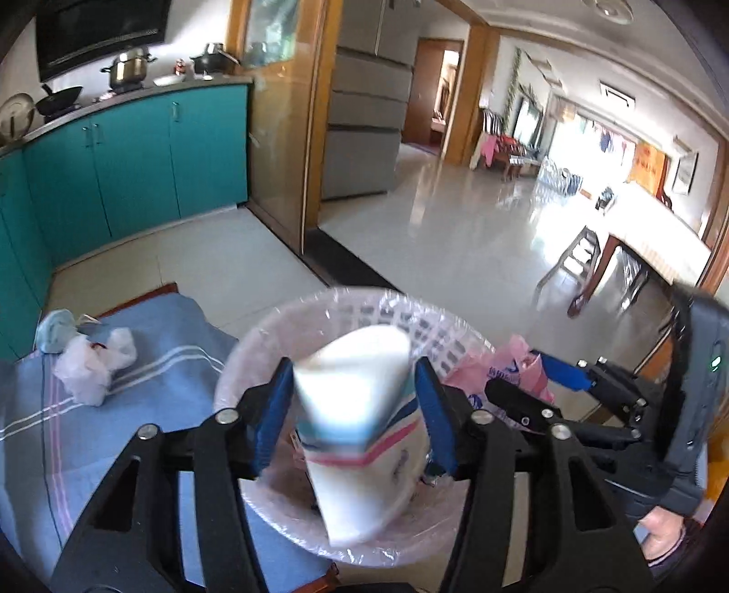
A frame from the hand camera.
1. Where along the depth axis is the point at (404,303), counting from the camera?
325 mm.
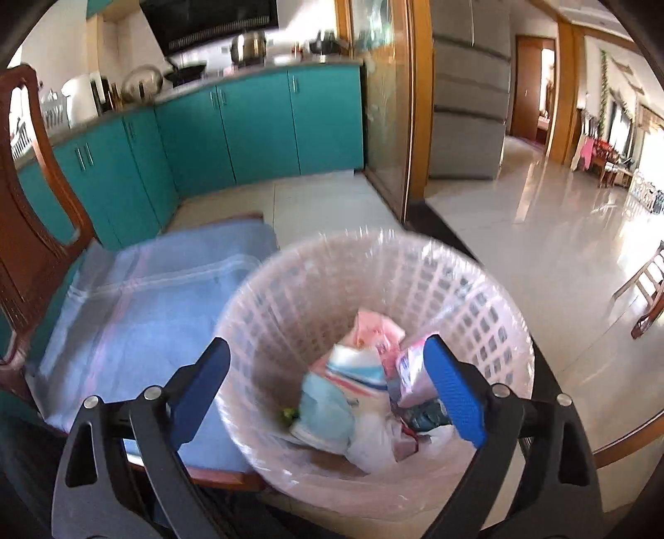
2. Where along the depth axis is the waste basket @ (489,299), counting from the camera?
227 mm.
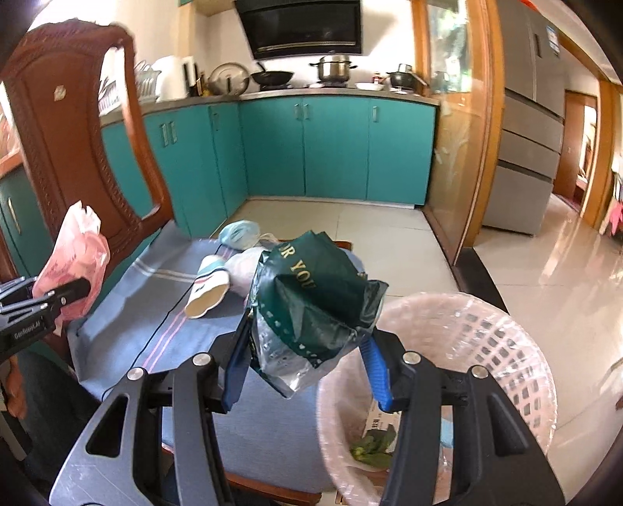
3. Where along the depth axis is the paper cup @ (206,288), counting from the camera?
304 mm.
